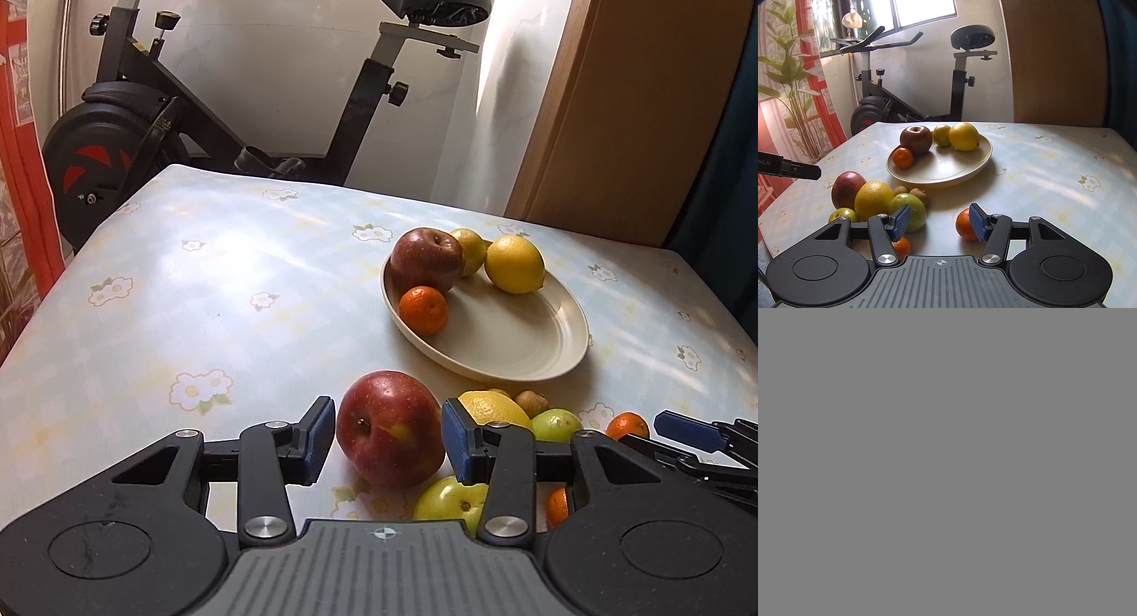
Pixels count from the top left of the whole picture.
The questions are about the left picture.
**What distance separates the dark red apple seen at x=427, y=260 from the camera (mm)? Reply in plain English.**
Looks like 329 mm.

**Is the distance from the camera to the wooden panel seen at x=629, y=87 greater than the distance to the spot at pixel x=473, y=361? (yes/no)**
yes

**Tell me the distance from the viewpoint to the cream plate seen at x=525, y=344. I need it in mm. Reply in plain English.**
The depth is 344 mm.

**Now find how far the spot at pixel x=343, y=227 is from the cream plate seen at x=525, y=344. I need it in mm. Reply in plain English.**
It's about 233 mm.

